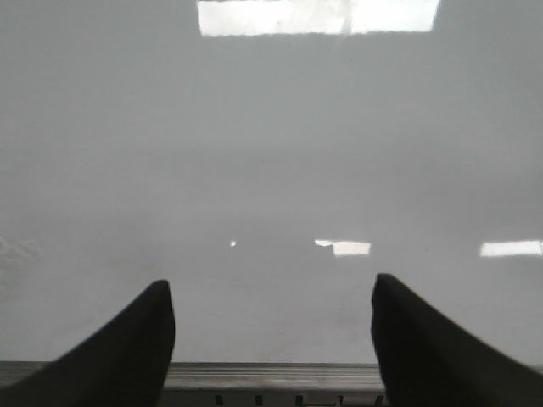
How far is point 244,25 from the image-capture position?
12.20 inches

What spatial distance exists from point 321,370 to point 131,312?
247 mm

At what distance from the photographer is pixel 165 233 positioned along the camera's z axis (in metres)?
0.310

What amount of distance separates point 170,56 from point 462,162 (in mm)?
231

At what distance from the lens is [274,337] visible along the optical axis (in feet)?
1.016

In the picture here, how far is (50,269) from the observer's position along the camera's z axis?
0.311 m

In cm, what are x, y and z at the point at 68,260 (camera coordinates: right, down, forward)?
(-15.3, 4.9, 31.0)

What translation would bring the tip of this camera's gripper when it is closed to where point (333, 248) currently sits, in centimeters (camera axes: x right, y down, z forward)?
(4.3, 0.9, 19.3)

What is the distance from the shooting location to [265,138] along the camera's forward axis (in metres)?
0.310

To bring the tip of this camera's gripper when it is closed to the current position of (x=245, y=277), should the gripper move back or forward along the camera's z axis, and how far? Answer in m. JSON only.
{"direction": "forward", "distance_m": 0.192}

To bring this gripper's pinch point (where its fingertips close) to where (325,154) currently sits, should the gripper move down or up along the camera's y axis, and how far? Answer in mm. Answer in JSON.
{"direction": "up", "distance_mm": 62}

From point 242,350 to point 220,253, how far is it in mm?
74

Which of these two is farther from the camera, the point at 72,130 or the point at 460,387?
the point at 72,130

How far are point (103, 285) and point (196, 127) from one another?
13.6cm

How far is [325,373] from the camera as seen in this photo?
1.010ft

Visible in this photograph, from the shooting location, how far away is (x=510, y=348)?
0.310 m

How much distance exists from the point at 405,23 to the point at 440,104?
2.58 inches

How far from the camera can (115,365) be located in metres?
0.075

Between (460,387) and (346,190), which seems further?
(346,190)

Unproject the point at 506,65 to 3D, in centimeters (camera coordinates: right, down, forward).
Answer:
(17.1, -9.5, 30.9)

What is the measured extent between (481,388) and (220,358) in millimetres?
271

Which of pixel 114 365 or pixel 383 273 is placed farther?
pixel 383 273

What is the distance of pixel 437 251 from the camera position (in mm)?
310

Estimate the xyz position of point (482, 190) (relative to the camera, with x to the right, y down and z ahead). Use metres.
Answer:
(0.154, -0.003, 0.310)

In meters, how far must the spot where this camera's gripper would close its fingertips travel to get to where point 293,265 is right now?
0.194
